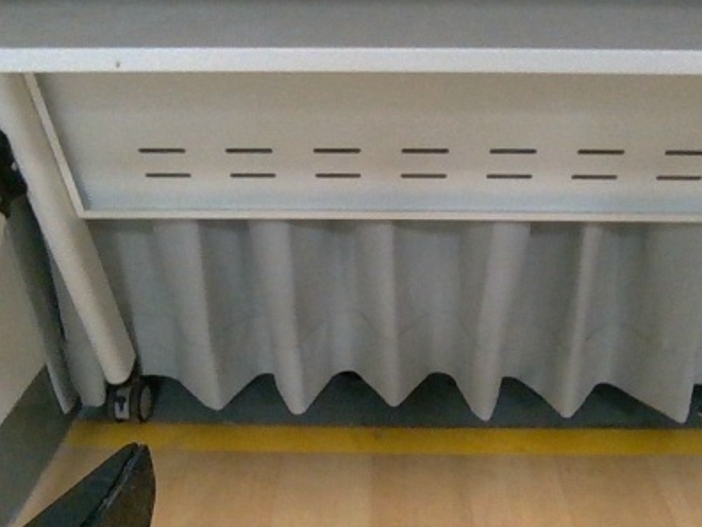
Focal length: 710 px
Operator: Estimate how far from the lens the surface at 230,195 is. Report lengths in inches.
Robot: 29 in
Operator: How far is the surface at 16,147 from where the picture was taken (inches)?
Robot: 26 in
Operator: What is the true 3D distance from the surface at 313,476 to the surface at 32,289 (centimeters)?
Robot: 40 cm
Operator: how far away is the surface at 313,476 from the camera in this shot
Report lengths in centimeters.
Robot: 84 cm
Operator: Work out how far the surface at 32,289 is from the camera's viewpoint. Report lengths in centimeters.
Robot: 83 cm
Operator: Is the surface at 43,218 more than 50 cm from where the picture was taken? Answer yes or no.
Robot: yes
